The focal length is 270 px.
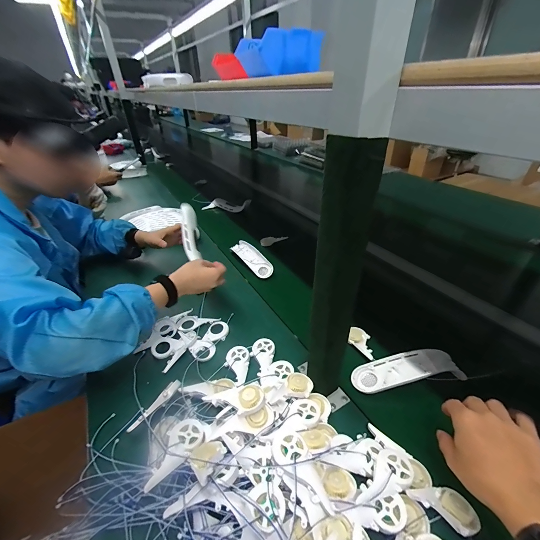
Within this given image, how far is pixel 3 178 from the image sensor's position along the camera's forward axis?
0.554m

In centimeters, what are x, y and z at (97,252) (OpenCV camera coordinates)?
(-54.2, -5.6, 85.2)

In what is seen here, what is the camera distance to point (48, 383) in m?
0.635

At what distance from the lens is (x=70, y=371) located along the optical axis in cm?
41.7

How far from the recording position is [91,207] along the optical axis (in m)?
1.056

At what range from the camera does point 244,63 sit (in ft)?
1.756

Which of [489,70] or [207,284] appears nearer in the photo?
[489,70]

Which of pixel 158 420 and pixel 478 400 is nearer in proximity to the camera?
pixel 478 400

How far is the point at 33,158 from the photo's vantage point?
0.545 metres

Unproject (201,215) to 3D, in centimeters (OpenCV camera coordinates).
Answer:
(-29.2, -23.2, 115.8)

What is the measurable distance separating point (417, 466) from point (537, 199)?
101.48 inches

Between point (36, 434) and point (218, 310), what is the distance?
44.8cm

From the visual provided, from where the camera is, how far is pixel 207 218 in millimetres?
1192

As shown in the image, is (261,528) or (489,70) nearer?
(489,70)

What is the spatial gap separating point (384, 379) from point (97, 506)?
455 mm

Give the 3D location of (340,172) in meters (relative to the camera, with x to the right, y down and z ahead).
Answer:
(0.070, -0.096, 0.267)

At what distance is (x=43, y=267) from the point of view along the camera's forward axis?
0.532 meters

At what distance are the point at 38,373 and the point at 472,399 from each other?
2.003ft

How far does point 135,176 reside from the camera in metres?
1.633

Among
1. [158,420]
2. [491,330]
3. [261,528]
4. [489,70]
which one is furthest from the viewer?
[491,330]

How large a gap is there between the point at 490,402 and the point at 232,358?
388 mm

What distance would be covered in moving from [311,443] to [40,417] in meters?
0.564

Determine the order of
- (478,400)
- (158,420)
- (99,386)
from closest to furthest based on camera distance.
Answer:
(478,400), (158,420), (99,386)
